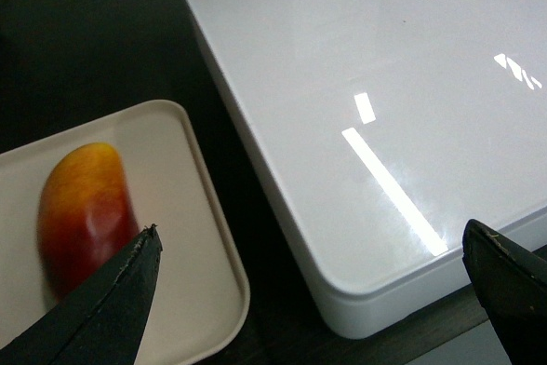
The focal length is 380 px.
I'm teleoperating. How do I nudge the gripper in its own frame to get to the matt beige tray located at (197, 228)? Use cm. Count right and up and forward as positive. -6.5, -11.4, 13.0
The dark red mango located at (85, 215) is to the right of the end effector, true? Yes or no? no
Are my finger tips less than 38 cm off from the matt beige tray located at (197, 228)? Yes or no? yes
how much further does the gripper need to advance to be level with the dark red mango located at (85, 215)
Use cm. 10.3
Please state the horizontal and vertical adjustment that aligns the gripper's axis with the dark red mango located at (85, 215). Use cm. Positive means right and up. -12.6, -7.9
